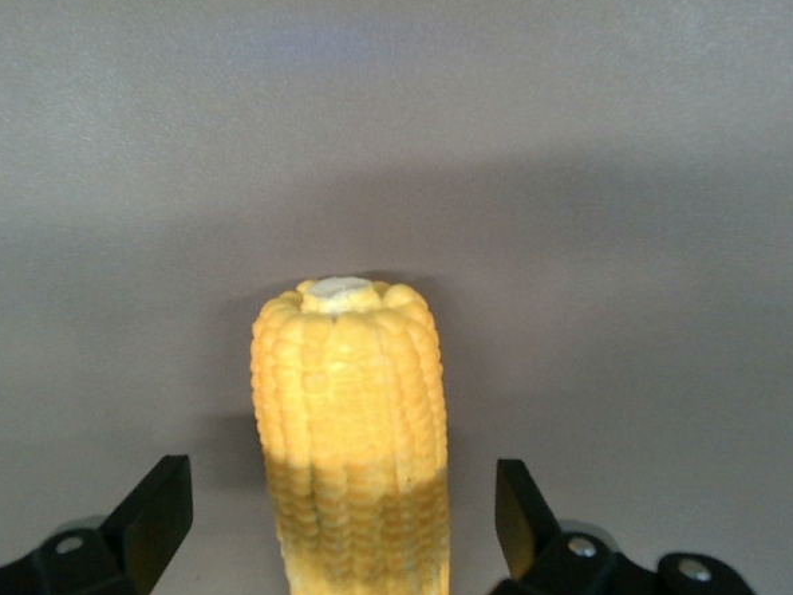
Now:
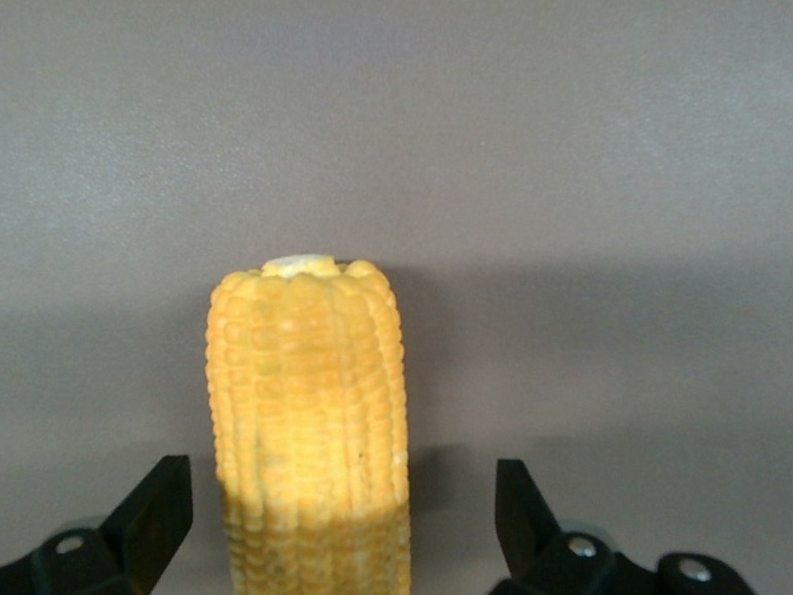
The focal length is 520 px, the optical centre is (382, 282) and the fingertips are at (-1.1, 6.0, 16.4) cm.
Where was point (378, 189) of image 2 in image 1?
[407, 198]
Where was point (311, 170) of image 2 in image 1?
[337, 179]
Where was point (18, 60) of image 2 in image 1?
[21, 66]
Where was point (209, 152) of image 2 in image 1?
[232, 162]
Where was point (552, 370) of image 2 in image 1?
[573, 370]
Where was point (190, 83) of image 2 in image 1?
[209, 90]
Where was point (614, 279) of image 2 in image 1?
[628, 289]
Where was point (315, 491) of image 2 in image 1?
[366, 514]
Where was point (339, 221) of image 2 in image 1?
[370, 233]
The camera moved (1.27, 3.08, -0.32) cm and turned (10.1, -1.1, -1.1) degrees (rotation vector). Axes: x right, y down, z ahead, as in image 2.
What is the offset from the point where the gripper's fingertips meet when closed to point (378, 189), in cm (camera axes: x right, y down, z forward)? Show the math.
In image 1: (407, 198)
Lens distortion: small
Without the rotation = (407, 198) rotated by (-10.1, 1.1, 1.1) degrees = (417, 291)
Shift in y = 291 - 189 = 102 px
Pixels from centre = 291 - 282 = 9 px
Depth = (focal length * move down - pixels from centre * move ahead) / shift = (520 * 3.08 - 9 * (-0.32)) / 102 = (1601.6 - (-2.88)) / 102 = 1604.48 / 102 = 15.7 cm
Right of the camera = (x - centre x) * depth / focal length = (378 - 382) * 15.7 / 520 = -0.1 cm
Down from the camera = (y - centre y) * depth / focal length = (189 - 282) * 15.7 / 520 = -2.8 cm
Offset = (right, down, depth) - fingertips = (-0.1, -2.8, 15.7) - (-1.1, 6.0, 16.4) = (1.0, -8.8, -0.7) cm
Would the fingertips close on that exact spot? no
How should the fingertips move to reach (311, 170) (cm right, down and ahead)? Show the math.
In image 1: (337, 179)
Lens distortion: small
Without the rotation = (337, 179) rotated by (-10.1, 1.1, 1.1) degrees = (349, 271)
Shift in y = 271 - 170 = 101 px
Pixels from centre = 271 - 282 = -11 px
Depth = (focal length * move down - pixels from centre * move ahead) / shift = (520 * 3.08 - (-11) * (-0.32)) / 101 = (1601.6 - 3.52) / 101 = 1598.08 / 101 = 15.8 cm
Right of the camera = (x - centre x) * depth / focal length = (311 - 382) * 15.8 / 520 = -2.2 cm
Down from the camera = (y - centre y) * depth / focal length = (170 - 282) * 15.8 / 520 = -3.4 cm
Offset = (right, down, depth) - fingertips = (-2.2, -3.4, 15.8) - (-1.1, 6.0, 16.4) = (-1.1, -9.4, -0.6) cm
Would the fingertips close on that exact spot? no
